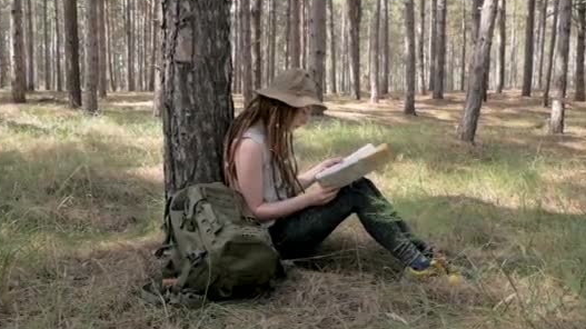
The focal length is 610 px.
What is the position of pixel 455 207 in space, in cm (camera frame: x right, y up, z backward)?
(139, -37, -525)

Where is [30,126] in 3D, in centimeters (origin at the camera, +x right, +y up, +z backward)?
(-398, 58, -924)

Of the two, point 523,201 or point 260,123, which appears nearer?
point 260,123

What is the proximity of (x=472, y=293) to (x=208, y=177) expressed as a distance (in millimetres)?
1687

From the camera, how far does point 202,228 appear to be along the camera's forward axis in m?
3.00

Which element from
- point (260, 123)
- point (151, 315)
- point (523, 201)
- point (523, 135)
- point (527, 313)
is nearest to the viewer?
point (527, 313)

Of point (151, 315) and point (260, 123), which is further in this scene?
point (260, 123)

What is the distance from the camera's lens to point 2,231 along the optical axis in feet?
13.2

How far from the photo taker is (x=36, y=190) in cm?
527

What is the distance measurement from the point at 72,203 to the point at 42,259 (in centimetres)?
165

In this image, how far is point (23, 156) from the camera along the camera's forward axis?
265 inches

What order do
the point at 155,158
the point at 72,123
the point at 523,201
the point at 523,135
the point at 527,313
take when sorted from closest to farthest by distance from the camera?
the point at 527,313
the point at 523,201
the point at 155,158
the point at 72,123
the point at 523,135

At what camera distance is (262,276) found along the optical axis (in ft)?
10.1

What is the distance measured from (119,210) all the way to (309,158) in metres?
3.02

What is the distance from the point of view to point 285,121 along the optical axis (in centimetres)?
351

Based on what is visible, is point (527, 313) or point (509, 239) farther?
point (509, 239)

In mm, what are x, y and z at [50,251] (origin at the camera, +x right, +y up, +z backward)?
(-1533, -552, -3840)

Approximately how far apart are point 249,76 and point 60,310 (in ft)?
36.1

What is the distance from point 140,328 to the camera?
9.25 ft

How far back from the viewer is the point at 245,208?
3342 millimetres

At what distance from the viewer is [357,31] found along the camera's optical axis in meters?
20.0

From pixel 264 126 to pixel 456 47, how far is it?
52.2 metres

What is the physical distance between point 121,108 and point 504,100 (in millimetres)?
13135
